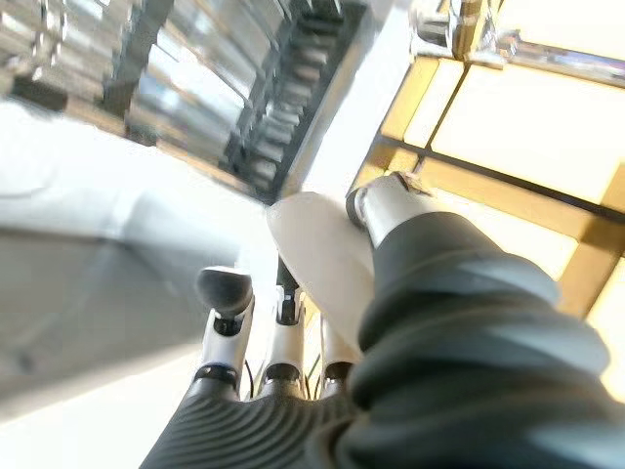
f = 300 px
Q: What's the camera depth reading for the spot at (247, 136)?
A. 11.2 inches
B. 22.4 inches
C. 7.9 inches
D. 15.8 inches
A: A
